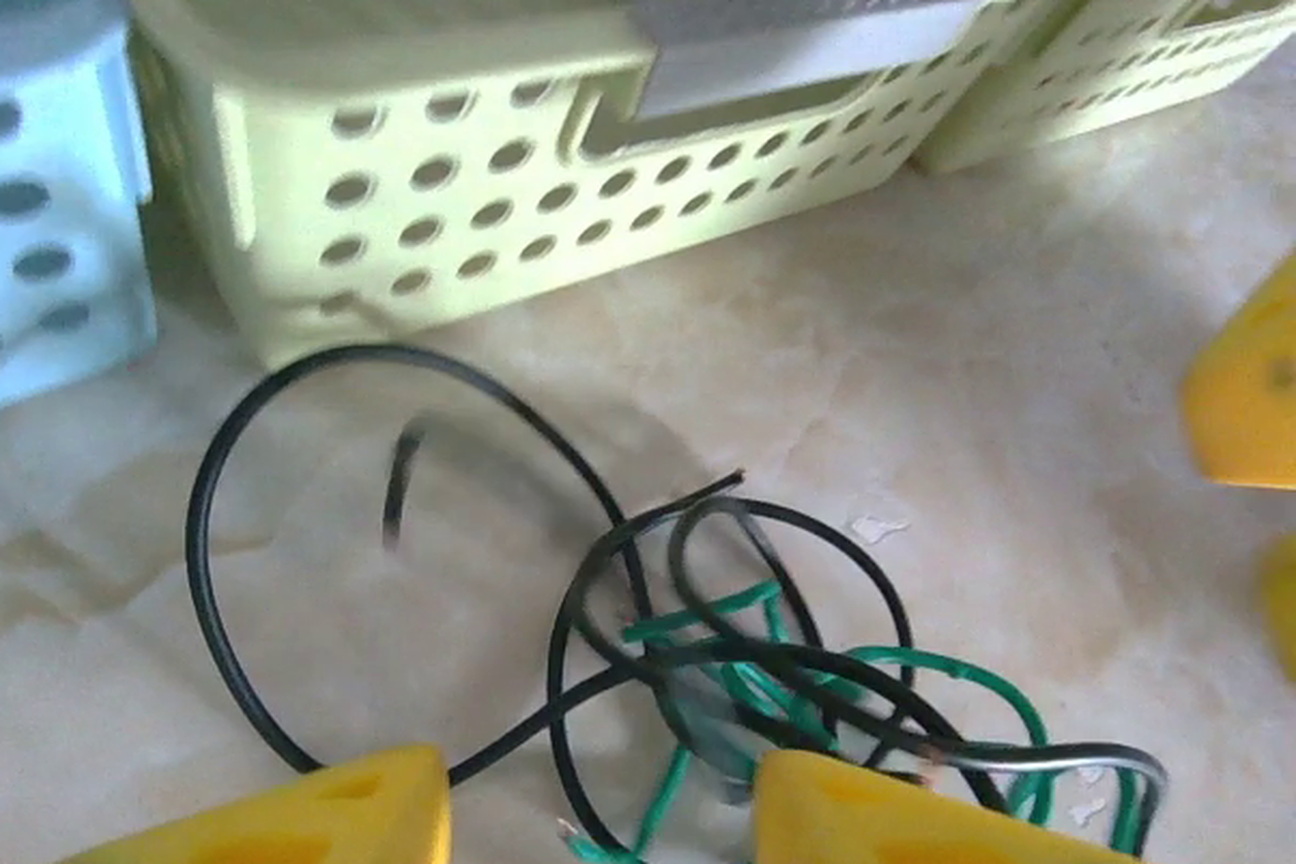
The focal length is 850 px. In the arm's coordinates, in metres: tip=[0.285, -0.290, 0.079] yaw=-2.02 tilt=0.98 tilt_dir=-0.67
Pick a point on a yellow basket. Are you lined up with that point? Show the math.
Yellow basket: at (405, 142)
Where the gripper would land if lowered straight down: (483, 843)
Gap right in the picture ≈ -0.033 m
Gap up in the picture ≈ 0.091 m
Picture right, in the arm's axes = (cos(yaw), sin(yaw)) = (cos(-2.02), sin(-2.02)) = (-0.434, -0.901)
Picture up, in the arm's axes = (-sin(yaw), cos(yaw)) = (0.901, -0.434)
Move = gap right * picture right + gap up * picture up = -0.033 * (-0.434, -0.901) + 0.091 * (0.901, -0.434) = (0.096, -0.010) m
Goal = tip + move = (0.285, -0.290) + (0.096, -0.010) = (0.381, -0.300) m
Length of the move = sqrt(0.096^2 + (-0.010)^2) = 0.097 m
Lined up (within 0.02 m)? 0.097 >= 0.02, so no
